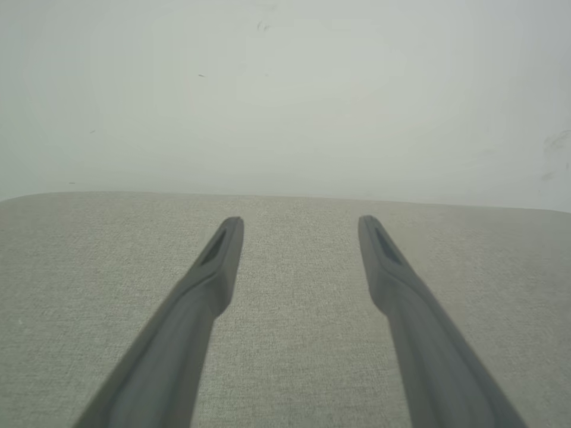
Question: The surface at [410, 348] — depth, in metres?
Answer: Estimated at 0.062 metres.

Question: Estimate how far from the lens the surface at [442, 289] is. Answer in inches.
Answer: The camera is 11.8 inches from the surface at [442, 289].

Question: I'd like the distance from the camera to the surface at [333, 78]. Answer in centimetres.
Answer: The surface at [333, 78] sits about 55.0 centimetres away.

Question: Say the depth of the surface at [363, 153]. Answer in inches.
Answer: Looks like 24.7 inches.

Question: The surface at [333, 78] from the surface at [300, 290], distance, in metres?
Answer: Around 0.434 metres.

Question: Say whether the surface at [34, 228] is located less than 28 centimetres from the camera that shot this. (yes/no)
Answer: no

